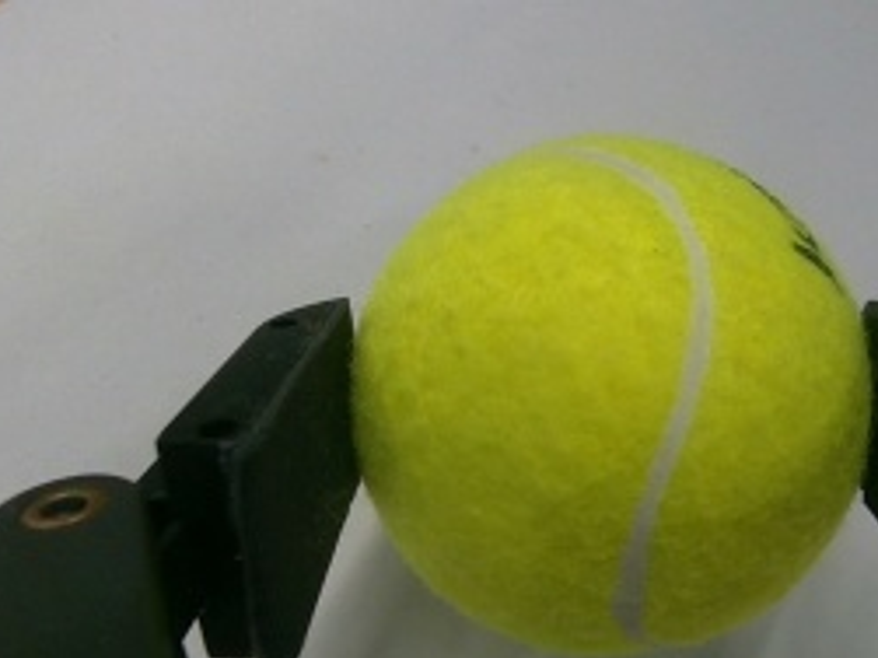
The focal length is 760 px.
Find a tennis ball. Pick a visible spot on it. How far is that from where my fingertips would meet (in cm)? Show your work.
Where the fingertips would meet: at (589, 387), depth ≈ 10.8 cm
Tennis ball: at (610, 379), depth ≈ 6.6 cm
Ahead = object depth - fingertip depth = 6.6 - 10.8 = -4.2 cm
Right of the fingertips ≈ 0.0 cm
Down from the fingertips ≈ 0.1 cm
Distance = √(ahead² + right² + down²) = √((-4.2)² + 0.0² + 0.1²) = 4.2 cm
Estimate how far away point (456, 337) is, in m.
0.070
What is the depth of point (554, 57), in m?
0.203
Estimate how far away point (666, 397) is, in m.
0.066
